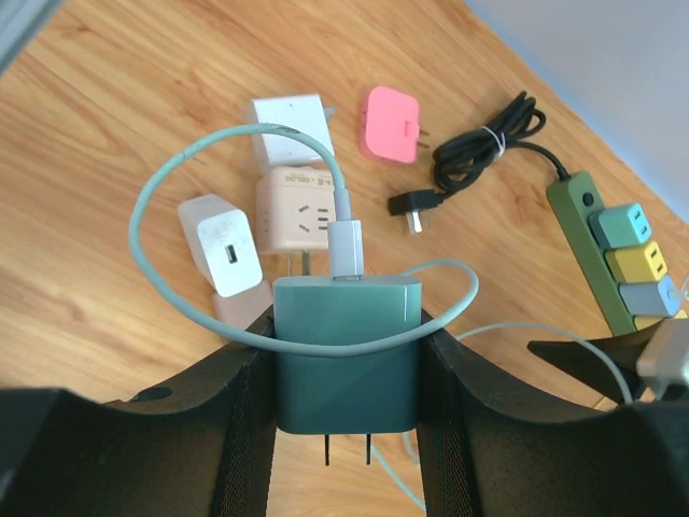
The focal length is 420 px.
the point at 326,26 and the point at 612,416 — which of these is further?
the point at 326,26

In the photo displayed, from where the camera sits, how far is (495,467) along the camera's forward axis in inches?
2.40

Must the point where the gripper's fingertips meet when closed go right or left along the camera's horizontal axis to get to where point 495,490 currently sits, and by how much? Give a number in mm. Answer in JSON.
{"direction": "right", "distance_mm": 23}

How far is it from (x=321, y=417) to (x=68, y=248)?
0.818 ft

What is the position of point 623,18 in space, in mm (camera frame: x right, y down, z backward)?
(263, -234, -401)

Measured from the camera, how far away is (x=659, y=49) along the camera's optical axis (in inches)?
16.27

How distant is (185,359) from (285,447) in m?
0.106

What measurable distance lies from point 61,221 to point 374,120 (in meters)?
0.252

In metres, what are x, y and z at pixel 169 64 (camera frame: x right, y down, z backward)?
(-0.137, -0.149, -0.313)

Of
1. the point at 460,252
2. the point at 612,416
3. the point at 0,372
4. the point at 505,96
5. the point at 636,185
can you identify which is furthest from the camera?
the point at 636,185

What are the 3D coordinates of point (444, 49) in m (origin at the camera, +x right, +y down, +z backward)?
(0.095, -0.220, -0.431)

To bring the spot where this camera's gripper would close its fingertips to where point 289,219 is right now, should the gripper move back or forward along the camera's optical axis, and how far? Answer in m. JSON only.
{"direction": "forward", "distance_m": 0.136}

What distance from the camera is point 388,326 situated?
0.365 ft

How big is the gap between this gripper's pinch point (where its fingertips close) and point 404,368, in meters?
0.040

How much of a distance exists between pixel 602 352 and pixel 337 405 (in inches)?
10.77

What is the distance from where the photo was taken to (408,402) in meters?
0.113

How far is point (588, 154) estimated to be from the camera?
52.0 cm

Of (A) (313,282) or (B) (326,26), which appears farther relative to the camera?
(B) (326,26)

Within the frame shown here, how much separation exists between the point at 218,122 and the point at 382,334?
0.898 ft

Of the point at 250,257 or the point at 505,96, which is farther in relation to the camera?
the point at 505,96

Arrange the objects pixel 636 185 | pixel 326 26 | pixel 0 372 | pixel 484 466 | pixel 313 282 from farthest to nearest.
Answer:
1. pixel 636 185
2. pixel 326 26
3. pixel 0 372
4. pixel 313 282
5. pixel 484 466

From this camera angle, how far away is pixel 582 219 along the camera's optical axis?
462 mm

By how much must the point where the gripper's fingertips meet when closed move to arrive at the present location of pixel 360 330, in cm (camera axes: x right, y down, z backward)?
(0.3, -0.2, 3.8)

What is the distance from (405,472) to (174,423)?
0.370 m

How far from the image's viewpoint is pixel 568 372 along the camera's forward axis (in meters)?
0.348

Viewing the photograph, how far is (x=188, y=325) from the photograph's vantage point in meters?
0.306

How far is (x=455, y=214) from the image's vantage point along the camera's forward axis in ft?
1.383
